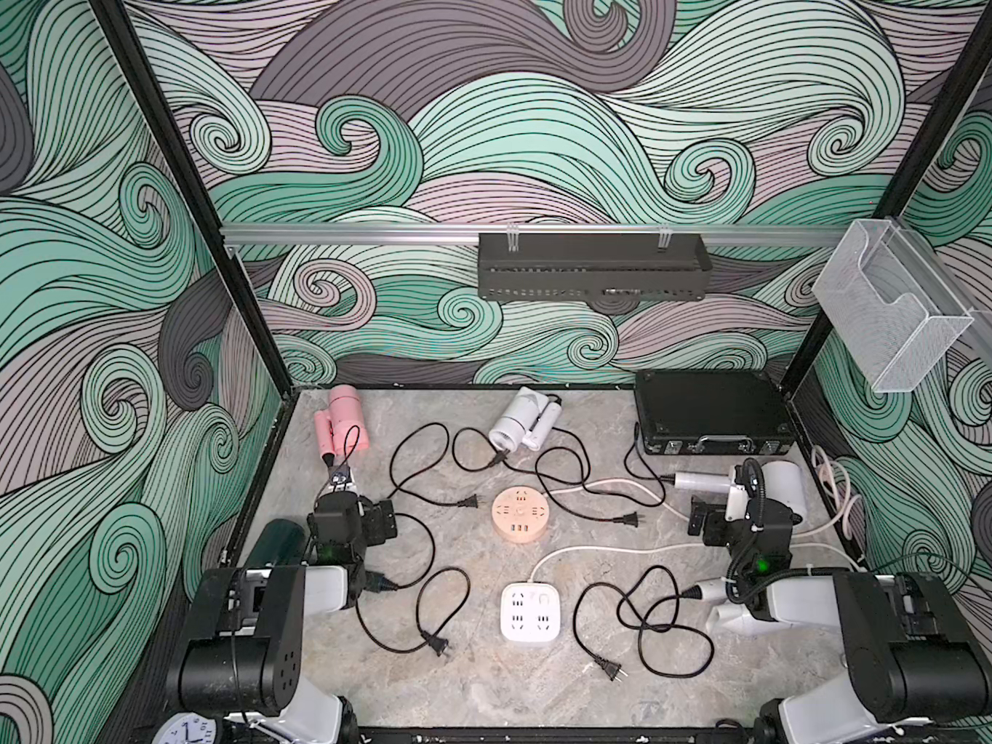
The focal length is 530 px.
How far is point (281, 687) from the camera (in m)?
0.46
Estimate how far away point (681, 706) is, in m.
0.80
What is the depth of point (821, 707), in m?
0.58
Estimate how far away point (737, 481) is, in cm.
84.1
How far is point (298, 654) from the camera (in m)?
0.50
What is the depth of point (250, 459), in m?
1.12
